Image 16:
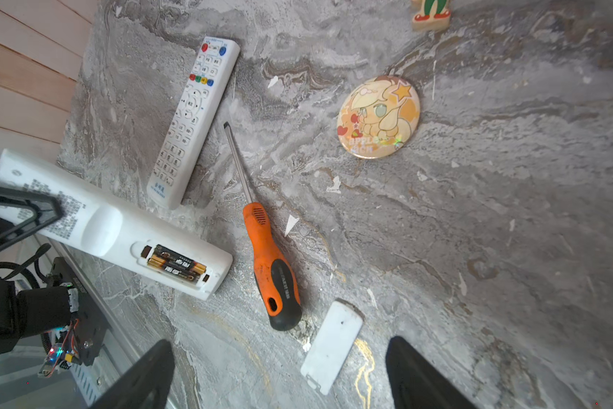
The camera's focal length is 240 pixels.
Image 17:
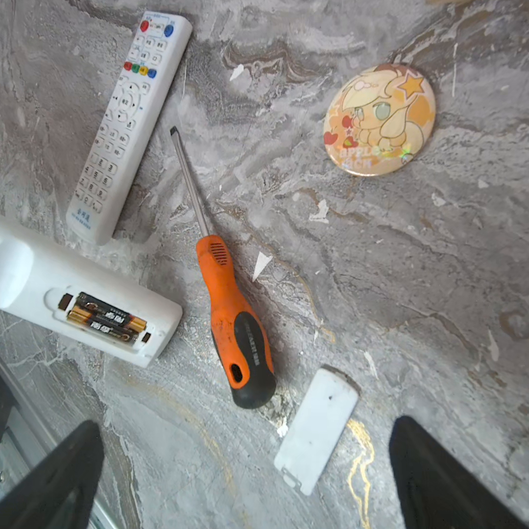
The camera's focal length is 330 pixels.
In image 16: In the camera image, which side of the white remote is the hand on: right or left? right
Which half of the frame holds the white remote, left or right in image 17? left
